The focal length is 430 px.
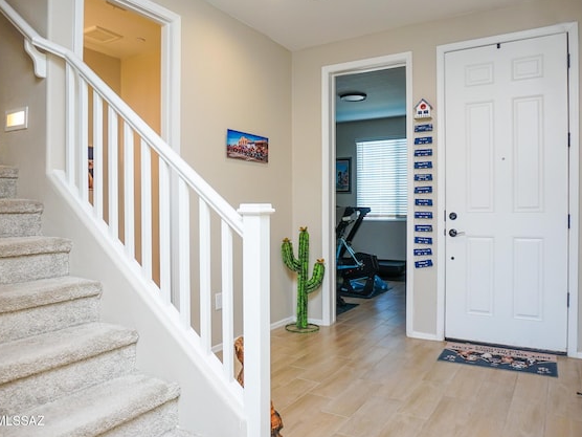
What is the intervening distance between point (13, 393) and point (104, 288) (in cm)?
60

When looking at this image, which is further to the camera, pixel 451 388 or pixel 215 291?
pixel 215 291

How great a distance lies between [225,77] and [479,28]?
7.00 feet

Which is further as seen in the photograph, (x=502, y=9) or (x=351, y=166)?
(x=351, y=166)

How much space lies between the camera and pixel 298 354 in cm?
338

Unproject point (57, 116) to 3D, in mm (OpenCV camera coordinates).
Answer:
(-1242, -539, 2285)

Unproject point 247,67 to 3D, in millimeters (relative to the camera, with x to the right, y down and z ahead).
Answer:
(-386, -1338, 3830)

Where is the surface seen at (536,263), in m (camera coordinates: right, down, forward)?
(1.91, 0.35, 3.38)

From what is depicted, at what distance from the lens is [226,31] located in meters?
3.60

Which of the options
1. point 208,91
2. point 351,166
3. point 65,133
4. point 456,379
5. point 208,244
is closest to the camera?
point 208,244

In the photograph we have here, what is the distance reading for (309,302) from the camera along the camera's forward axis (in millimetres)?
4367

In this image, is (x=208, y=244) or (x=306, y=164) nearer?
(x=208, y=244)

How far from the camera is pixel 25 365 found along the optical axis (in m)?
1.50

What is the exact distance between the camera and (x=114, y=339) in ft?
5.90

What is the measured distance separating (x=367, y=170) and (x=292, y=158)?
363 cm

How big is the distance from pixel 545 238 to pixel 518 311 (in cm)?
61

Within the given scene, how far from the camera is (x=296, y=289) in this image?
435 cm

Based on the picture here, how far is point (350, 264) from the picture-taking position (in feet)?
20.0

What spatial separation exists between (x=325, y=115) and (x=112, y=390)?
3.25 metres

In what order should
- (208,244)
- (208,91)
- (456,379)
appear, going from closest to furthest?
(208,244)
(456,379)
(208,91)

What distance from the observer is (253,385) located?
1.62 metres

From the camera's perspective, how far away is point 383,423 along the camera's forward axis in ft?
7.40

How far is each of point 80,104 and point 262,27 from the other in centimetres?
214
